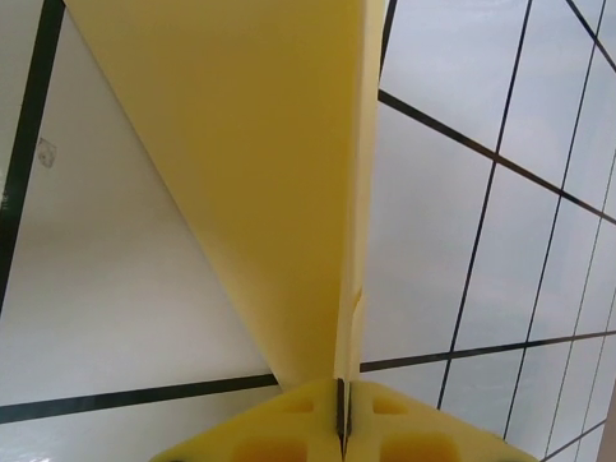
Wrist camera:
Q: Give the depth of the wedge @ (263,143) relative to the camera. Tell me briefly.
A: In this image, the depth of the wedge @ (263,143) is roughly 14.2 cm.
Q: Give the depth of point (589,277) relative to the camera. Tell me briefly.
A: In this image, the depth of point (589,277) is roughly 39.1 cm.
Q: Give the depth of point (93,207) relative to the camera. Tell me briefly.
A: In this image, the depth of point (93,207) is roughly 11.5 cm.
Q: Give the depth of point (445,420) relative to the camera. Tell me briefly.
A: In this image, the depth of point (445,420) is roughly 7.4 cm.
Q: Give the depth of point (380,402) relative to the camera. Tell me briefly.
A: In this image, the depth of point (380,402) is roughly 8.1 cm.
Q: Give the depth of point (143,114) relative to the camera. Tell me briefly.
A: In this image, the depth of point (143,114) is roughly 11.8 cm.
